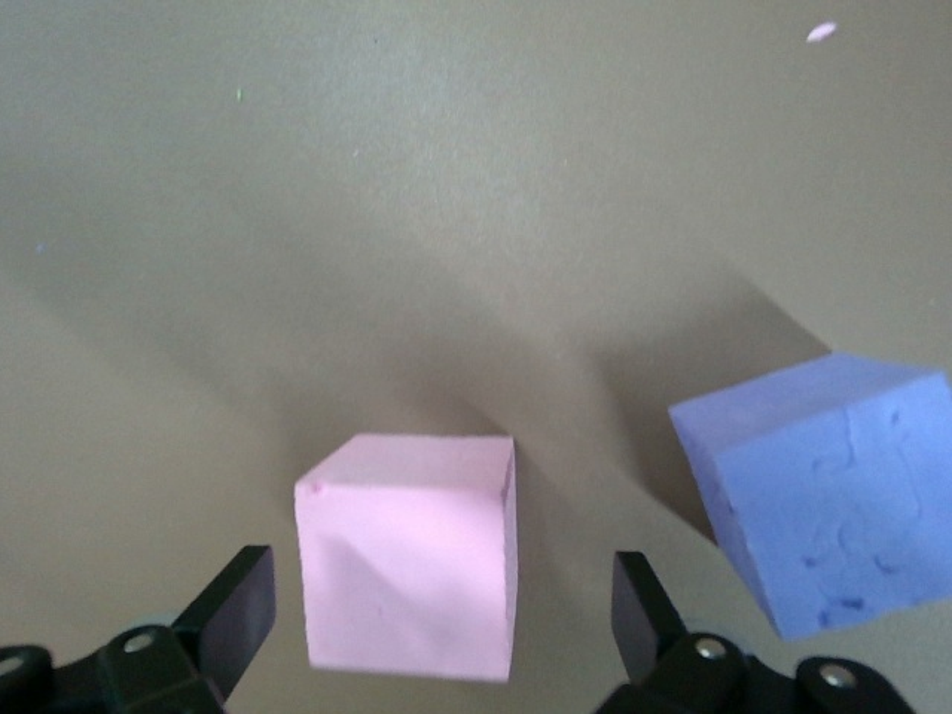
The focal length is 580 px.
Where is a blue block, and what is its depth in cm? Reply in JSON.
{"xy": [821, 457], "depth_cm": 15.3}
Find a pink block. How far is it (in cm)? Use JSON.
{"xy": [405, 516], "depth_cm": 17.0}
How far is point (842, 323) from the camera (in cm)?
20.4
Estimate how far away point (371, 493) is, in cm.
17.0
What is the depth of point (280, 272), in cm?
22.5
